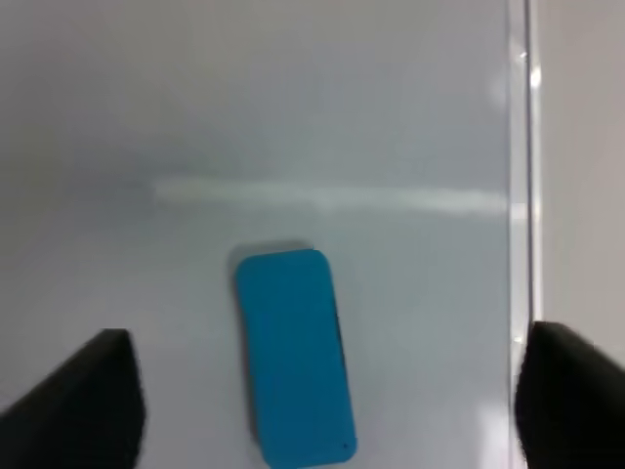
The forward distance from the fingertips along the gripper's pointing direction to the eraser at (293, 357) is 6.4 inches.
